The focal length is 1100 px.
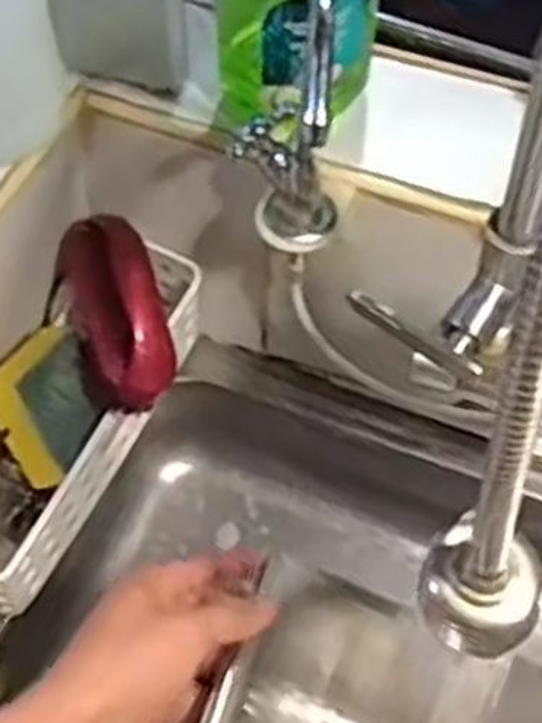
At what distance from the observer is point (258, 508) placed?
876mm

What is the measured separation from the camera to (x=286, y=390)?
0.838 m

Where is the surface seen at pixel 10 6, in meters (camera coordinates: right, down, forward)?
(-0.135, -0.184, 0.560)

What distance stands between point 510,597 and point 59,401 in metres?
0.330

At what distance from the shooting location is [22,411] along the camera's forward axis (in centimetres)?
66.5

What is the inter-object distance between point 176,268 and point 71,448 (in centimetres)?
16.3

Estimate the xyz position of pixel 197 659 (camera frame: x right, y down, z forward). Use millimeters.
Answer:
(-35, 143, 543)

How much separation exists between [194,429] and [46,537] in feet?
0.606

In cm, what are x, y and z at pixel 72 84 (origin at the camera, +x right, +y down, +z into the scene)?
(-12.6, -17.7, 69.0)

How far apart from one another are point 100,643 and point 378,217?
309mm

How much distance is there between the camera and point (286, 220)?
2.089 feet

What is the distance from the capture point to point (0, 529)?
71.5 cm

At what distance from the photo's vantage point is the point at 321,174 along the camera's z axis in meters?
0.647

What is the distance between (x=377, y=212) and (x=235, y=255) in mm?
115

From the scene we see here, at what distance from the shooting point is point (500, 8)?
2.290 m

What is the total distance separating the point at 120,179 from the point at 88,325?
4.52 inches

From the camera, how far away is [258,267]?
748 millimetres

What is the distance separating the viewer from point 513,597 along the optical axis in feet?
1.481
